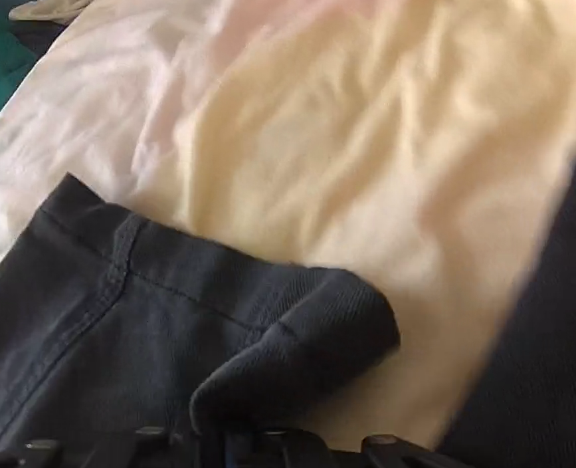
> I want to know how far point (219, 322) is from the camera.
16.5 centimeters
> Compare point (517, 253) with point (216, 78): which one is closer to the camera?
point (517, 253)
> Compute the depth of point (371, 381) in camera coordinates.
14.8 centimeters
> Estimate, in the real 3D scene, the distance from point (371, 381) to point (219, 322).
5.5 centimeters
